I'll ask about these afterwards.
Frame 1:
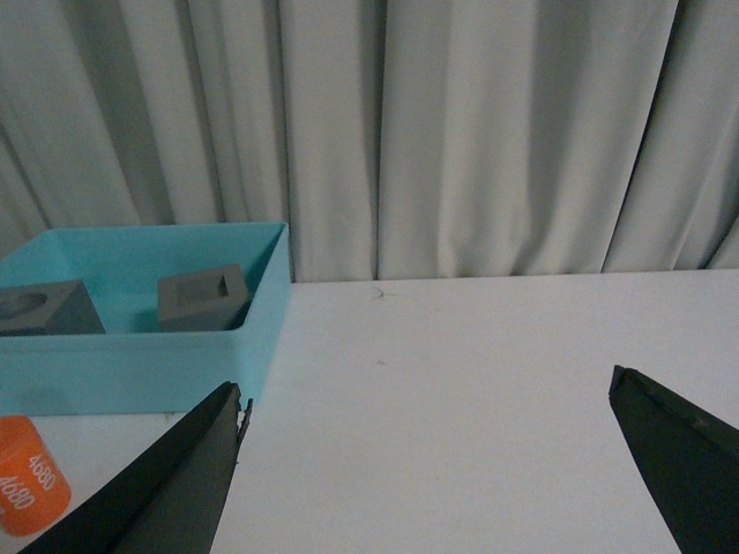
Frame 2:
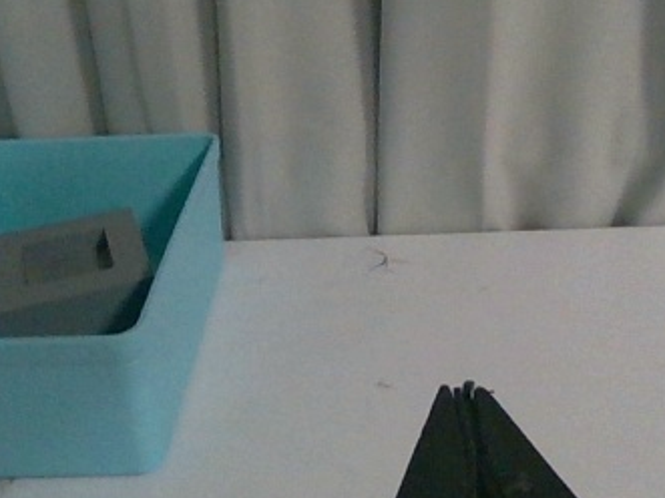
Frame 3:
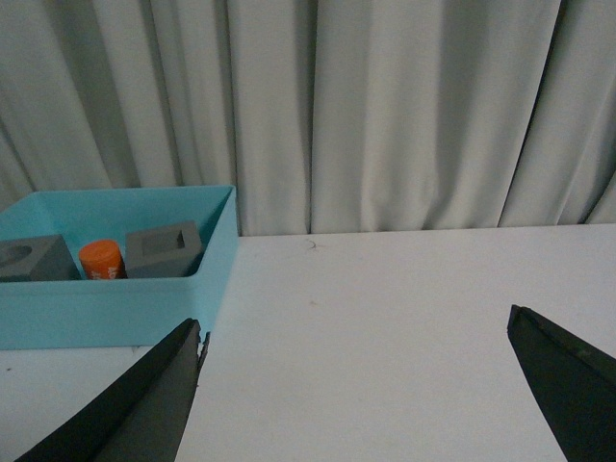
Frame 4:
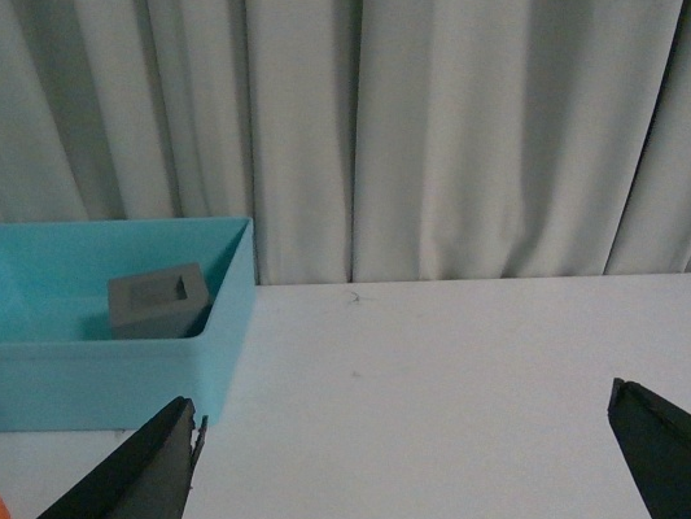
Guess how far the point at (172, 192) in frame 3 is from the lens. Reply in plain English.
Measured from the camera, the point at (172, 192) in frame 3 is 57.3 cm away.

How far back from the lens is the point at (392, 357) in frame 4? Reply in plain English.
The distance from the camera to the point at (392, 357) in frame 4 is 52.5 cm.

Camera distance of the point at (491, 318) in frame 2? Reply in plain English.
The point at (491, 318) in frame 2 has a depth from the camera of 54.8 cm.

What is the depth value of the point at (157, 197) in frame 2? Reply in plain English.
The point at (157, 197) in frame 2 has a depth from the camera of 59.2 cm.

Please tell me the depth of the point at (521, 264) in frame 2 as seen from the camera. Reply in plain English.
The camera is separated from the point at (521, 264) in frame 2 by 59.9 cm.

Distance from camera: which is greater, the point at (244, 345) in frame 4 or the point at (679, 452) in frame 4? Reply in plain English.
Between the point at (244, 345) in frame 4 and the point at (679, 452) in frame 4, the more distant from the lens is the point at (244, 345) in frame 4.

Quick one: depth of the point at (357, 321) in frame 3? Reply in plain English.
The depth of the point at (357, 321) in frame 3 is 47.4 cm.

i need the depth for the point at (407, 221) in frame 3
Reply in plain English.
Seen from the camera, the point at (407, 221) in frame 3 lies at a depth of 64.7 cm.

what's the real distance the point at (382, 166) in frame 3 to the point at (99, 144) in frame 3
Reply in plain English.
Taking depth into account, the point at (382, 166) in frame 3 and the point at (99, 144) in frame 3 are 42.8 cm apart.

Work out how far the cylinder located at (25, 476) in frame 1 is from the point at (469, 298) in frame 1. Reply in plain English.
Measured in 3D, the distance from the cylinder located at (25, 476) in frame 1 to the point at (469, 298) in frame 1 is 48.9 cm.

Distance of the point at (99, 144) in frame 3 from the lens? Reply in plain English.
The distance from the camera to the point at (99, 144) in frame 3 comes out to 56.9 cm.

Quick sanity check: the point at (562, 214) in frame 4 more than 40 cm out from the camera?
Yes

